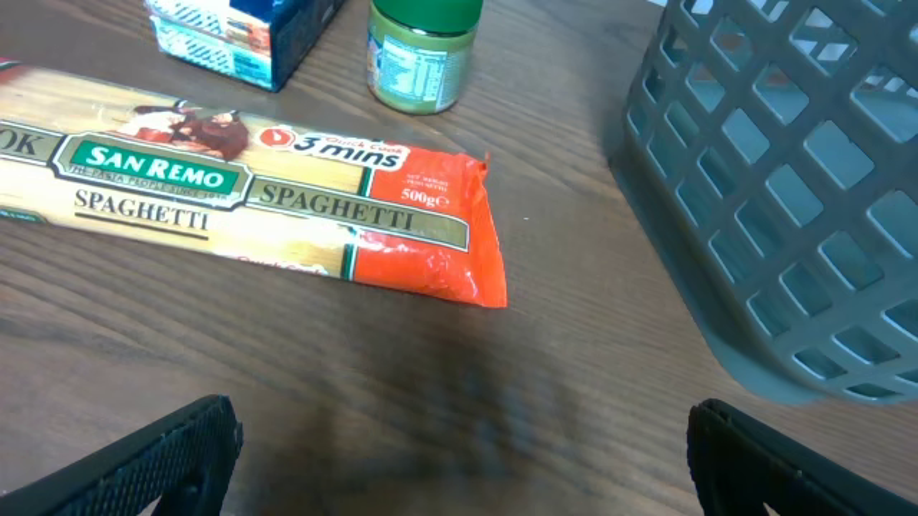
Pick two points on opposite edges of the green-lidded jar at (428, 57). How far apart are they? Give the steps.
Actual size ~ 6.4 cm
Opposite edges: (367, 57), (469, 57)
Size in pixels = 469 - 367 = 102 px
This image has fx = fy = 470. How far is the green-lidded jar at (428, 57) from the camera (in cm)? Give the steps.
Depth = focal length * actual size / size in pixels = 470 * 6.4 / 102 = 29.5 cm
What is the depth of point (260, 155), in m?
0.223
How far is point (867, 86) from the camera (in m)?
0.169
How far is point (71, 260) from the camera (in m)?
0.204
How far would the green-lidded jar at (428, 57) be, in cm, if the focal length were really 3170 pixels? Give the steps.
Depth = focal length * actual size / size in pixels = 3170 * 6.4 / 102 = 198.9 cm
